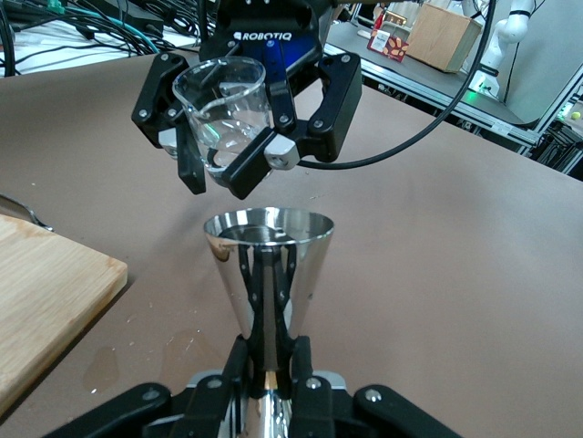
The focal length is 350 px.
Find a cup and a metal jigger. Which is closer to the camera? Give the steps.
Cup: pixel (221, 95), depth: about 20.1 cm
Metal jigger: pixel (268, 250), depth: about 11.4 cm
Compare the depths: 11.4 < 20.1
Closer: metal jigger
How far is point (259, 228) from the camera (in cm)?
14.2
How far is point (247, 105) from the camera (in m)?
0.192
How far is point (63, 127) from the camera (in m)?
0.381
